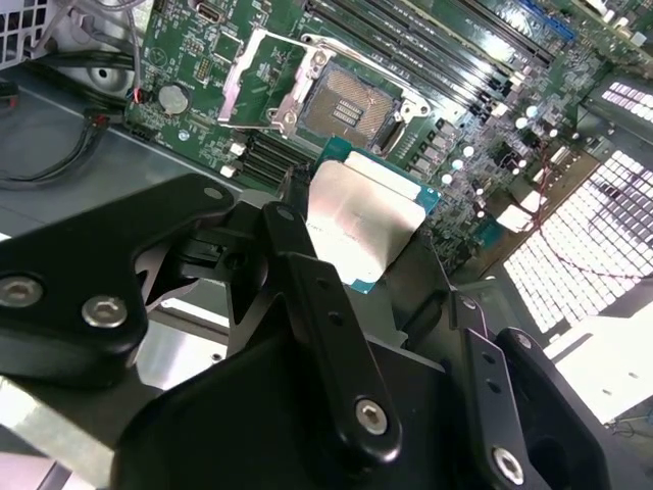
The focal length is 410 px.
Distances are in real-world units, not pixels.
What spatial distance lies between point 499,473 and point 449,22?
26.6cm

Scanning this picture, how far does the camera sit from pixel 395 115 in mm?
291

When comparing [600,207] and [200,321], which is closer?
[200,321]

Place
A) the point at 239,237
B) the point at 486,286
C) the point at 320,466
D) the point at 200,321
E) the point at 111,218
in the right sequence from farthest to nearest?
1. the point at 486,286
2. the point at 200,321
3. the point at 239,237
4. the point at 111,218
5. the point at 320,466

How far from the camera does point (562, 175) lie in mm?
299

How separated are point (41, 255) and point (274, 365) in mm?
44

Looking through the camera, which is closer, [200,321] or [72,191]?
[200,321]

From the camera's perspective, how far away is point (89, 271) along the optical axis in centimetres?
6.8

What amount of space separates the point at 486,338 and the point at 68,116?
30.3 cm

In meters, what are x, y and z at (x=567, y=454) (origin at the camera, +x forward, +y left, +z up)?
(0.089, -0.054, -0.047)

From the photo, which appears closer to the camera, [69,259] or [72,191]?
[69,259]

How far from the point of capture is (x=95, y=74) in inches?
11.50

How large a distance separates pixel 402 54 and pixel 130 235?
24.2 cm

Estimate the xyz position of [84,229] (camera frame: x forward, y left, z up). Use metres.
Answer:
(0.076, 0.046, 0.002)

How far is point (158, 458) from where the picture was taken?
0.170ft

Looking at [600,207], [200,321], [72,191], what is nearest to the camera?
[200,321]

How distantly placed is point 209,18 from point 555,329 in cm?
29.6

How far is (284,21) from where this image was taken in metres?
0.26

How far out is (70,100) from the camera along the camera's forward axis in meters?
0.29

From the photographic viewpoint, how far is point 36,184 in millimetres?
216

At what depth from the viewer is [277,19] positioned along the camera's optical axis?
0.26m

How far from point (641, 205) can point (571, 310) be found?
0.242 ft

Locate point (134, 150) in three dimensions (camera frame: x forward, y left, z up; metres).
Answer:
(0.291, 0.138, 0.066)
